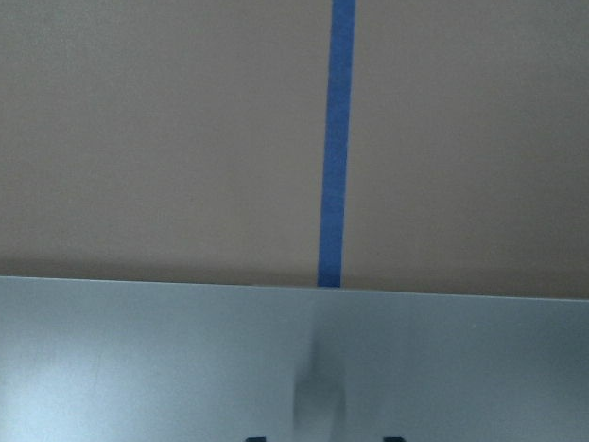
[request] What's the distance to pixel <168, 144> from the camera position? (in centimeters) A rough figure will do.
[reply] 20 cm.
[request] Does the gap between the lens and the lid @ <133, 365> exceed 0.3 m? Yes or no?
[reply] No.
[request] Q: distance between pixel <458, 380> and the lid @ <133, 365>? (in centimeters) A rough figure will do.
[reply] 14 cm.
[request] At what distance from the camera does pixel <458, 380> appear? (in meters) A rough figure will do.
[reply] 0.18 m.
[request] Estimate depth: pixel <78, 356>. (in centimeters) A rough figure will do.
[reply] 18 cm.
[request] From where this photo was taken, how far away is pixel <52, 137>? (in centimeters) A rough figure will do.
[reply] 20 cm.
